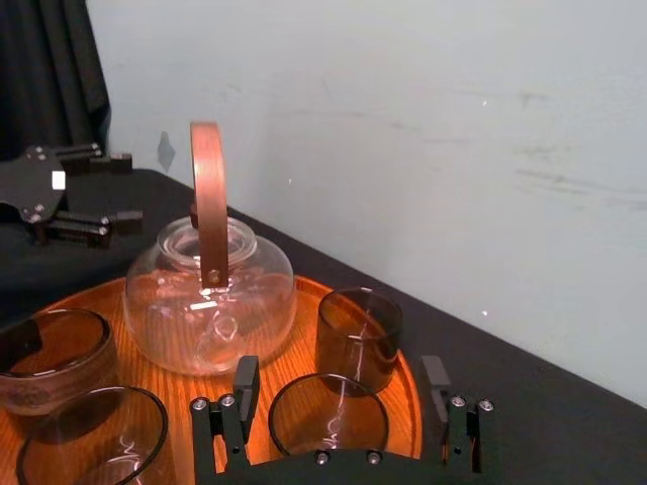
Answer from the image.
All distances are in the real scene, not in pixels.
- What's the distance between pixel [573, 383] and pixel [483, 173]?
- 7.8 inches
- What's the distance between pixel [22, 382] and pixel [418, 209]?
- 14.0 inches
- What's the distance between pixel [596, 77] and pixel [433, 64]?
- 5.4 inches
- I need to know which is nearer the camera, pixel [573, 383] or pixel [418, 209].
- Pixel [573, 383]
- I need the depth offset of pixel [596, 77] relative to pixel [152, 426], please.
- 2.7 inches
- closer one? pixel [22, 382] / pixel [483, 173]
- Pixel [22, 382]
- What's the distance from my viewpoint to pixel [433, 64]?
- 14.6 inches
